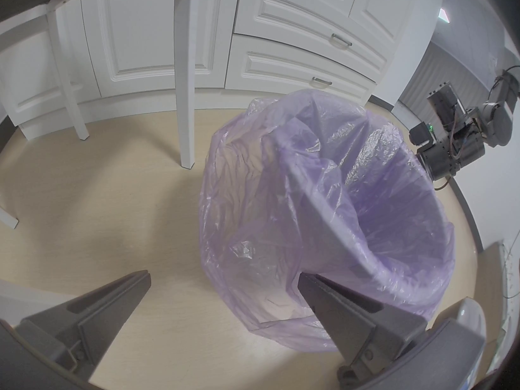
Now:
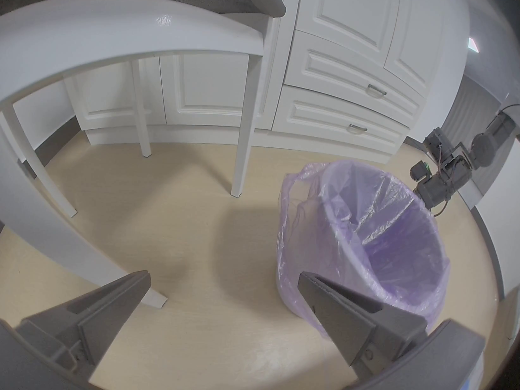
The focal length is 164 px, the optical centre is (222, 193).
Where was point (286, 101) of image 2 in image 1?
[238, 52]
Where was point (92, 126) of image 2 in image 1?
[25, 118]
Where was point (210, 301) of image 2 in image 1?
[174, 299]
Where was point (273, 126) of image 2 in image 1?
[226, 83]
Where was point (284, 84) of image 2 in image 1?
[234, 33]
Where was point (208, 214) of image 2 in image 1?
[156, 193]
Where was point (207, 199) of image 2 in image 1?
[154, 176]
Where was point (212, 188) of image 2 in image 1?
[159, 161]
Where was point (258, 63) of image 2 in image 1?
out of view
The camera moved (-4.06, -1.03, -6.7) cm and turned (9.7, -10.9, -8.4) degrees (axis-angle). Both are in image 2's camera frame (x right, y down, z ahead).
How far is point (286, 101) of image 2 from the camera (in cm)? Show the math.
Same point in image 1: (238, 52)
Lens distortion: too large to triangulate
Depth ~ 51.2 cm
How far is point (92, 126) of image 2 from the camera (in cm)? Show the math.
Same point in image 1: (25, 118)
Lens distortion: too large to triangulate
Depth ~ 54.2 cm
